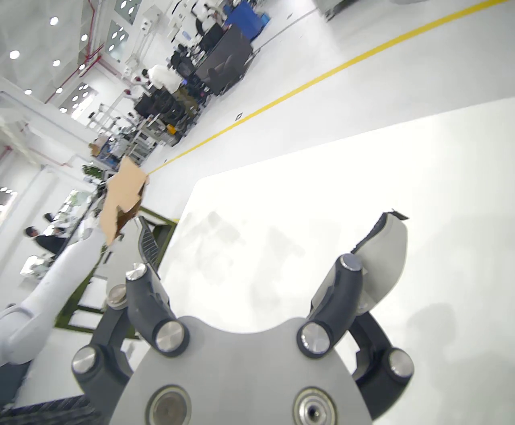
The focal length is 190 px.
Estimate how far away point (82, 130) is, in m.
4.364
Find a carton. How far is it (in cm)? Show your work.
Pixel: (122, 197)
Edges: (107, 244), (133, 161)
Apparent size = sqrt((133 - 107)**2 + (244 - 161)**2) = 87 px
Actual size ~ 19.0 cm
Depth = focal length * actual size / apparent size = 190 * 19.0 / 87 = 41.5 cm
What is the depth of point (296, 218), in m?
0.399
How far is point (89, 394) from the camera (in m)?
0.050
